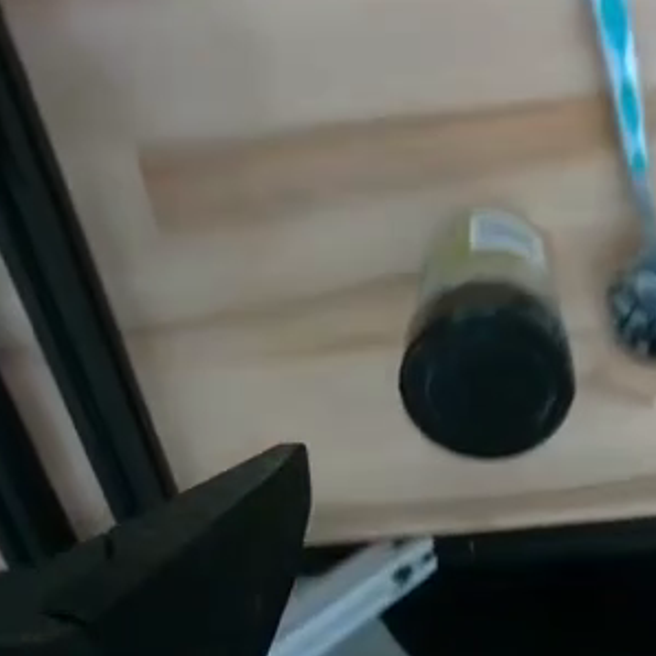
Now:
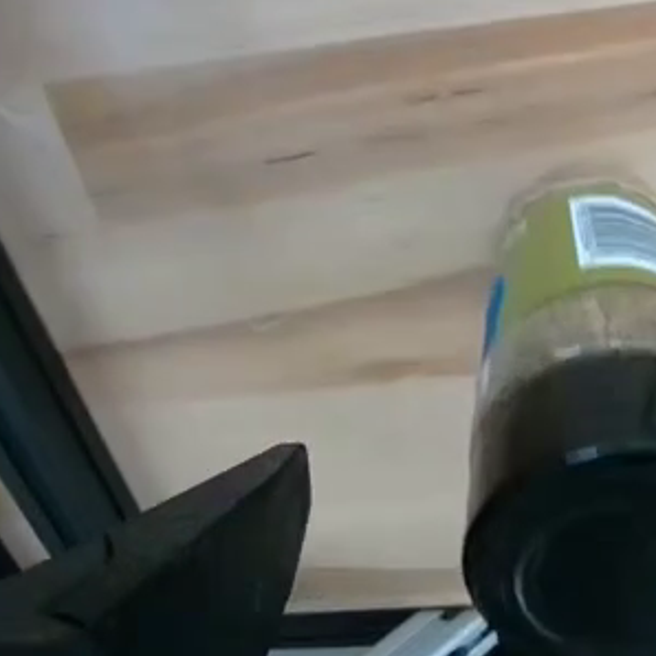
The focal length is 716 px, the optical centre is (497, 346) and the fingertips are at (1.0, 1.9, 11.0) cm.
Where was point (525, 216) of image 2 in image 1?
[446, 230]
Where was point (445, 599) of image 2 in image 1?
[396, 531]
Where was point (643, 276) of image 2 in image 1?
[508, 252]
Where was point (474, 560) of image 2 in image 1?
[406, 377]
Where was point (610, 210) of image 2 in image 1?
[494, 219]
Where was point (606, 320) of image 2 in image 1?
[481, 270]
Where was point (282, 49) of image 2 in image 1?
[291, 127]
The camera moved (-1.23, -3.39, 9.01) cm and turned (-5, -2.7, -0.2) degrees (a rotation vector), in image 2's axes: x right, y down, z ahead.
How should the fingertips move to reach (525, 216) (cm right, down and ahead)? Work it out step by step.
Same point in image 1: (446, 230)
Lens distortion: small
Corrected for the turn = (446, 230) rotated by (5, 2.7, 0.2) degrees = (480, 165)
Disparity in y = 165 - 216 = -51 px
Pixels from centre = 165 - 346 = -181 px
Depth = (focal length * move down - pixels from centre * move ahead) / disparity = (716 * (-3.39) - (-181) * 9.01) / (-51) = (-2427.24 - (-1630.81)) / (-51) = -796.43 / (-51) = 15.6 cm
Right of the camera = (x - centre x) * depth / focal length = (525 - 497) * 15.6 / 716 = 0.6 cm
Down from the camera = (y - centre y) * depth / focal length = (216 - 346) * 15.6 / 716 = -2.8 cm
From the fingertips = (right, down, depth) - fingertips = (0.6, -2.8, 15.6) - (1.0, 1.9, 11.0) = (-0.4, -4.7, 4.6) cm
Would the fingertips close on that exact spot? no
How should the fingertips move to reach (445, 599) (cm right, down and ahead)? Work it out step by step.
Same point in image 1: (396, 531)
Lens distortion: small
Corrected for the turn = (396, 531) rotated by (5, 2.7, 0.2) degrees = (431, 465)
Disparity in y = 465 - 599 = -134 px
Pixels from centre = 465 - 346 = 119 px
Depth = (focal length * move down - pixels from centre * move ahead) / disparity = (716 * (-3.39) - 119 * 9.01) / (-134) = (-2427.24 - 1072.19) / (-134) = -3499.43 / (-134) = 26.1 cm
Right of the camera = (x - centre x) * depth / focal length = (445 - 497) * 26.1 / 716 = -1.9 cm
Down from the camera = (y - centre y) * depth / focal length = (599 - 346) * 26.1 / 716 = 9.2 cm
From the fingertips = (right, down, depth) - fingertips = (-1.9, 9.2, 26.1) - (1.0, 1.9, 11.0) = (-2.9, 7.3, 15.1) cm
Would the fingertips close on that exact spot? no
